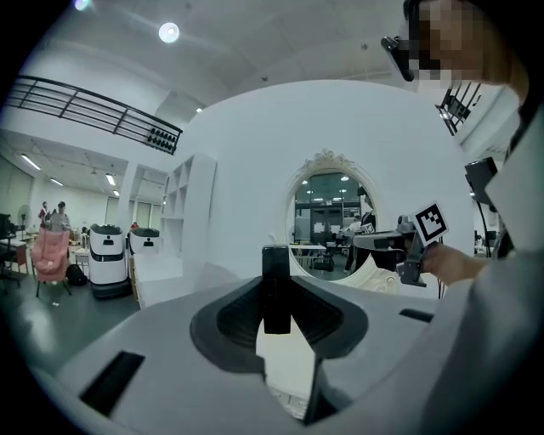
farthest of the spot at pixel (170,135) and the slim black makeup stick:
The spot at pixel (170,135).
